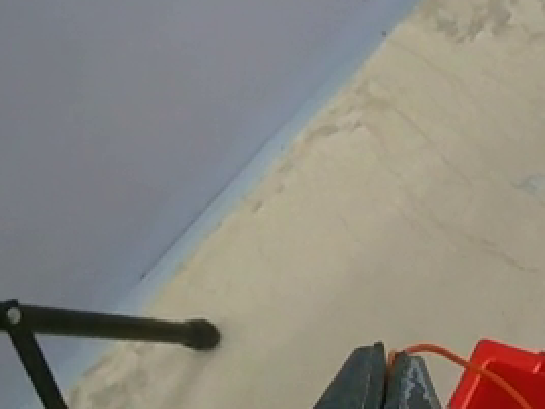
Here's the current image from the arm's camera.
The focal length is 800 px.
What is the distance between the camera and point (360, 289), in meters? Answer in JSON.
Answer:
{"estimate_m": 0.472}
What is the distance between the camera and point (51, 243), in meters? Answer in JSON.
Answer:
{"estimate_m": 0.537}
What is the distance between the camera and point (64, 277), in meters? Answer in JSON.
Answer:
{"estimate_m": 0.550}
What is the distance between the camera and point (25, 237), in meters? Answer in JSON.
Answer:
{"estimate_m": 0.525}
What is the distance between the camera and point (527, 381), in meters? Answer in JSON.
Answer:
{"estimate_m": 0.316}
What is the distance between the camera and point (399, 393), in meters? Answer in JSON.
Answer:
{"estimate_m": 0.116}
